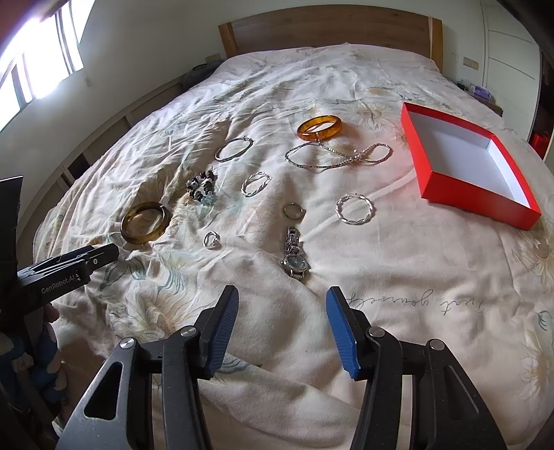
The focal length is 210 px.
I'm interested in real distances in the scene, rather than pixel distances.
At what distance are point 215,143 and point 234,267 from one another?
27.6 cm

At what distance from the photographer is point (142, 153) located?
378 millimetres

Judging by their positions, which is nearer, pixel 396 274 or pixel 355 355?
pixel 355 355

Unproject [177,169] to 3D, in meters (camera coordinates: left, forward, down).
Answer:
(0.175, 0.313, -0.111)

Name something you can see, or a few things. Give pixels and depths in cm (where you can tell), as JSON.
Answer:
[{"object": "floral duvet", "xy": [397, 276], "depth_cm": 15.7}, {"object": "amber bangle", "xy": [319, 127]}, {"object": "dark olive bangle", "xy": [146, 221]}, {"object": "wooden headboard", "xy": [328, 27]}, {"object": "silver chain necklace", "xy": [338, 155]}, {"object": "open red box", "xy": [461, 194], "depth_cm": 16.5}]

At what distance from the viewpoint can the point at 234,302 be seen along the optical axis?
4.23 inches

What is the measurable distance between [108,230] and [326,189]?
1.014 ft

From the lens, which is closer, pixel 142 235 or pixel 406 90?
pixel 142 235

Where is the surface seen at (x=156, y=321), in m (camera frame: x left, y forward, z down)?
(0.106, 0.146, 0.072)

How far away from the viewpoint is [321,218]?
22.0 cm

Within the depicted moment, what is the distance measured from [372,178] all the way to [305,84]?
1.561 ft

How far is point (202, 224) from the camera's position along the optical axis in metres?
0.240

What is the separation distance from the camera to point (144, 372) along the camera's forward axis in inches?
2.17

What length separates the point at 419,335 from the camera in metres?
0.123

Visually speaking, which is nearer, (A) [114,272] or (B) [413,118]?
(A) [114,272]

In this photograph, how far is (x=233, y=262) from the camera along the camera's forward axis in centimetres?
18.7

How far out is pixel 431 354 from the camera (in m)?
0.056

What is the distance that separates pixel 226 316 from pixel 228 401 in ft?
0.254
